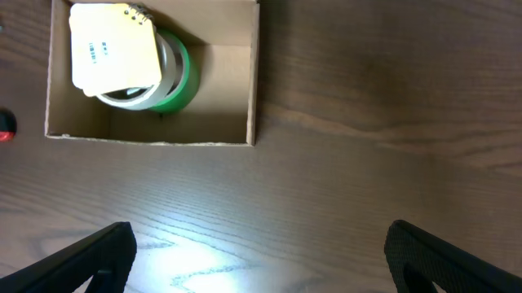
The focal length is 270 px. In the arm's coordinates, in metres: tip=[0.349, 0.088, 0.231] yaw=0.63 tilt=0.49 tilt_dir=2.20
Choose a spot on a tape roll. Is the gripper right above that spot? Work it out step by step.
Tape roll: pixel (155, 94)
Where the gripper would land: (259, 185)
Error right in the picture ≈ -0.104 m
Error up in the picture ≈ 0.097 m
Picture right, in the arm's axes = (cos(yaw), sin(yaw)) = (cos(0.63), sin(0.63)) = (0.808, 0.589)
Picture up, in the arm's axes = (-sin(yaw), cos(yaw)) = (-0.589, 0.808)
Move = error right · picture right + error up · picture up = -0.104 · (0.808, 0.589) + 0.097 · (-0.589, 0.808) = (-0.141, 0.017) m
New position = tip + move = (0.349, 0.088) + (-0.141, 0.017) = (0.208, 0.105) m
Length of the move = √((-0.141)² + 0.017²) = 0.142 m
Lined up (within 0.02 m)? 0.142 ≥ 0.02, so no
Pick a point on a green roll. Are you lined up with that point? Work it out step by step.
Green roll: pixel (180, 96)
Where the gripper would land: (259, 185)
Error right in the picture ≈ -0.090 m
Error up in the picture ≈ 0.104 m
Picture right, in the arm's axes = (cos(yaw), sin(yaw)) = (cos(0.63), sin(0.63)) = (0.808, 0.589)
Picture up, in the arm's axes = (-sin(yaw), cos(yaw)) = (-0.589, 0.808)
Move = error right · picture right + error up · picture up = -0.090 · (0.808, 0.589) + 0.104 · (-0.589, 0.808) = (-0.134, 0.031) m
New position = tip + move = (0.349, 0.088) + (-0.134, 0.031) = (0.215, 0.119) m
Length of the move = √((-0.134)² + 0.031²) = 0.138 m
Lined up (within 0.02 m)? 0.138 ≥ 0.02, so no
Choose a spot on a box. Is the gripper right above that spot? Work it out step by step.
Box: pixel (214, 24)
Where the gripper would land: (259, 185)
Error right in the picture ≈ -0.049 m
Error up in the picture ≈ 0.179 m
Picture right, in the arm's axes = (cos(yaw), sin(yaw)) = (cos(0.63), sin(0.63)) = (0.808, 0.589)
Picture up, in the arm's axes = (-sin(yaw), cos(yaw)) = (-0.589, 0.808)
Move = error right · picture right + error up · picture up = -0.049 · (0.808, 0.589) + 0.179 · (-0.589, 0.808) = (-0.145, 0.116) m
New position = tip + move = (0.349, 0.088) + (-0.145, 0.116) = (0.204, 0.204) m
Length of the move = √((-0.145)² + 0.116²) = 0.186 m
Lined up (within 0.02 m)? 0.186 ≥ 0.02, so no
